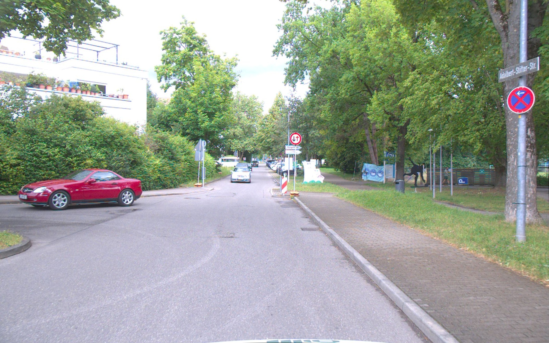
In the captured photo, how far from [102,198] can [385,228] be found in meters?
9.91

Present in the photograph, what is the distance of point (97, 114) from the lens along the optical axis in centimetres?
2350

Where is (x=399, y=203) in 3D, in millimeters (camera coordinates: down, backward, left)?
(1042, -14433, -3767)

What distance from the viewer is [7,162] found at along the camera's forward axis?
58.9 ft

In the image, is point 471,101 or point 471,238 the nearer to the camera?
point 471,238

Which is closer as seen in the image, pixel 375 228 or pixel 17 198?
pixel 375 228

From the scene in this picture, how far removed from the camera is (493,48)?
1086 centimetres

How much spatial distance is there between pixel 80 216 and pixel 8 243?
567cm

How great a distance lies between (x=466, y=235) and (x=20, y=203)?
14967mm

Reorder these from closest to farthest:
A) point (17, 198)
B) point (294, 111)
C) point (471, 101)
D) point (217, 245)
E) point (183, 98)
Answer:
1. point (217, 245)
2. point (17, 198)
3. point (471, 101)
4. point (294, 111)
5. point (183, 98)

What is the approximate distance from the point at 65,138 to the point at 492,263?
1837 centimetres

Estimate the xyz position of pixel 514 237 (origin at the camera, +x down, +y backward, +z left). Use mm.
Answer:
(1132, -8023, -4097)

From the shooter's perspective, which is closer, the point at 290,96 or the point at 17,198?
the point at 17,198

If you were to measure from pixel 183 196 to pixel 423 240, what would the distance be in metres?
15.6

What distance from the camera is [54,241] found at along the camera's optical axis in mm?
9024

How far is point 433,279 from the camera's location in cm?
590

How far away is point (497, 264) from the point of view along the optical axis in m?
6.66

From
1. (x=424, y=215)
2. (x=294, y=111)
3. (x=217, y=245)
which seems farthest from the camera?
(x=294, y=111)

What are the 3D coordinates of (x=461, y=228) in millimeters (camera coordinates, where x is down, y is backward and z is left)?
(1166, -9458, -3746)

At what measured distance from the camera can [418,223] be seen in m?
10.8

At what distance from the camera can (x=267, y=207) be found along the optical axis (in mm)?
17206

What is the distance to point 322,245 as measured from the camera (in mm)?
9147

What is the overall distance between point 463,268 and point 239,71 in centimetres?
4687
